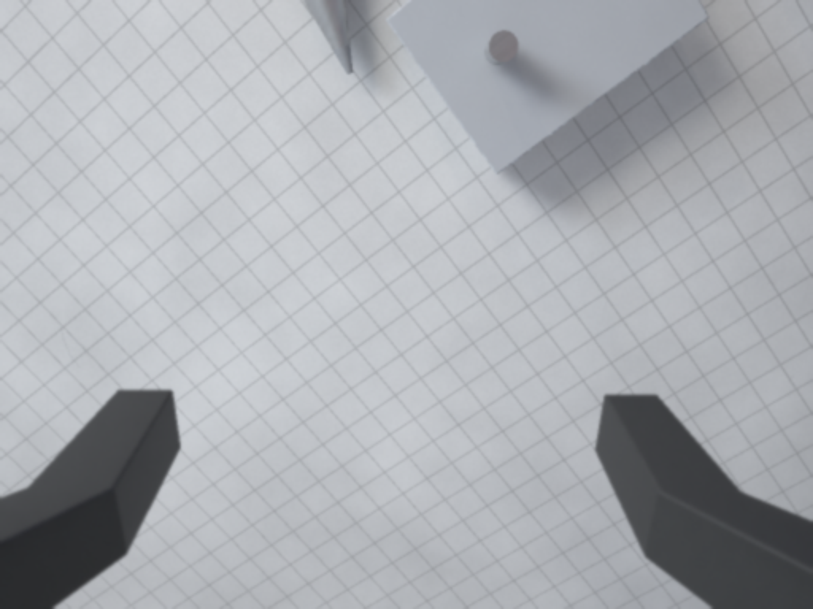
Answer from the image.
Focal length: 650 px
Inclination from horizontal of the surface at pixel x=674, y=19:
0 degrees
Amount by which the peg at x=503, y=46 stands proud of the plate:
1.8 centimeters
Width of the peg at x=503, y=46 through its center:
0.7 centimeters
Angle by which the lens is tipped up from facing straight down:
18 degrees
